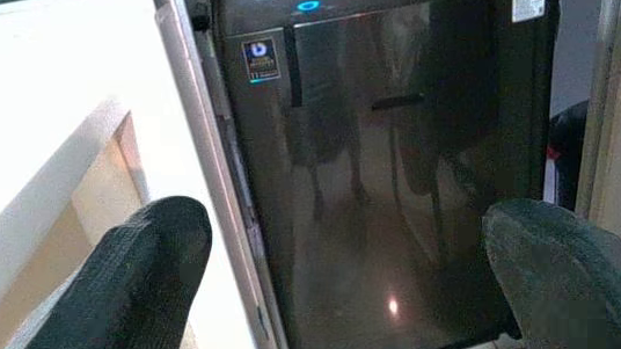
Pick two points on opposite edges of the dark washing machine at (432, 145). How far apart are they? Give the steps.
Physical span ≈ 57.4 cm
Edge pixels: (231, 148), (544, 144)
Apparent span = √((544 − 231)² + (148 − 144)²) = 313 px
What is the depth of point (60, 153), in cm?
32.8
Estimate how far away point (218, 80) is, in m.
0.71
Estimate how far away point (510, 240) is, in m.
0.09
